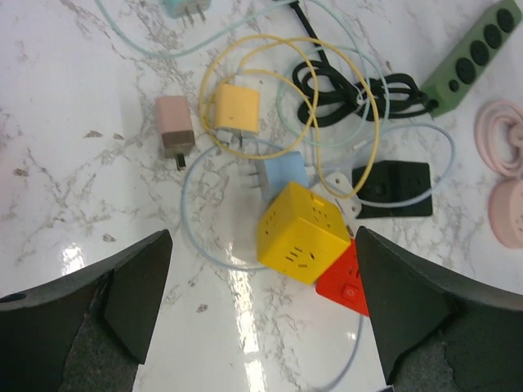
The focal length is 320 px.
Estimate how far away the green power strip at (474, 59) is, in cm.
45.3
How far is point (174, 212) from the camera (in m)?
0.297
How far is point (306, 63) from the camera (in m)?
0.346
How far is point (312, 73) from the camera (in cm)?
33.7
